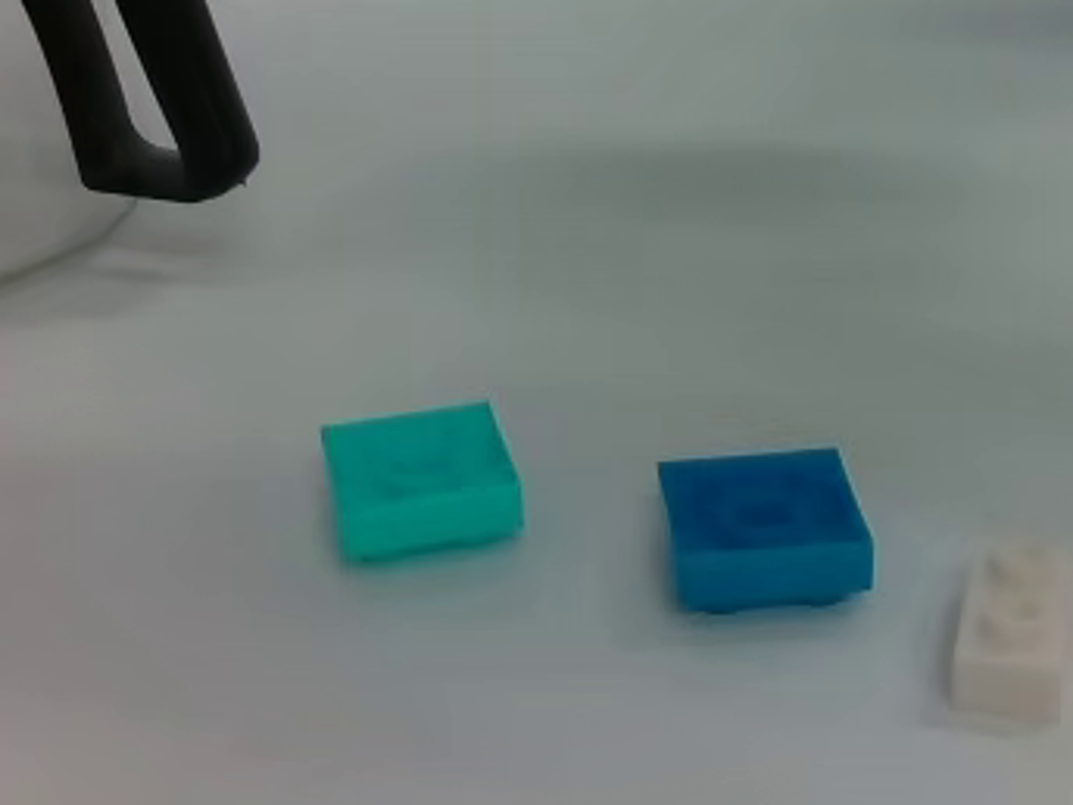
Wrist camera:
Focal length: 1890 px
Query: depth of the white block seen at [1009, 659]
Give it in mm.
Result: about 278 millimetres
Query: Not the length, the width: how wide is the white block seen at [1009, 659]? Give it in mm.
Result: about 15 millimetres
